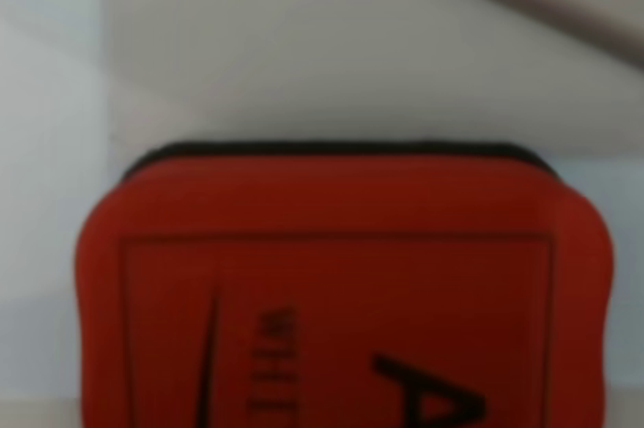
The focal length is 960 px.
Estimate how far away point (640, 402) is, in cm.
12.5
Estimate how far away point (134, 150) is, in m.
0.11
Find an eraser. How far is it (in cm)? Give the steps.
Position in the image: (340, 398)
Edges: (82, 397), (603, 397)
Apparent size = 603 − 82 = 521 px
Physical size ≈ 5.8 cm
Depth = focal length × physical size / apparent size = 960 × 5.8 / 521 = 10.7 cm
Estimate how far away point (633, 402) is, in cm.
12.7
